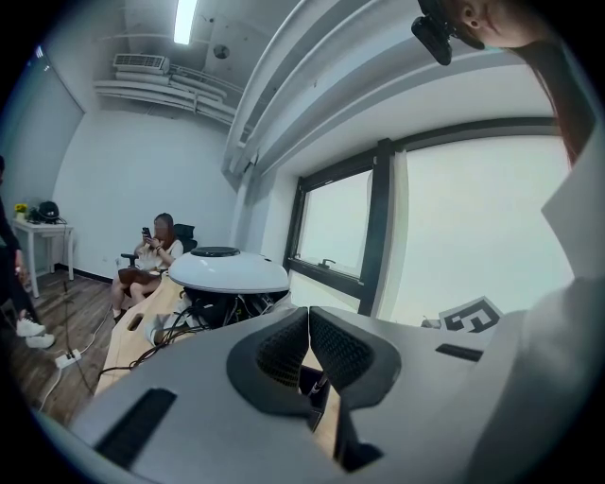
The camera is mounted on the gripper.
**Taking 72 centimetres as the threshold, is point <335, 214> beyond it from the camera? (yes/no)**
yes

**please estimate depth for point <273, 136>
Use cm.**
131.3 centimetres

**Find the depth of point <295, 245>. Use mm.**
1406 millimetres

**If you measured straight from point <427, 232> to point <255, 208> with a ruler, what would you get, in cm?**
172.2 centimetres

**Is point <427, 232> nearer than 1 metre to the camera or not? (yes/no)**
yes

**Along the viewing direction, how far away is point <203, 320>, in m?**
0.348 metres

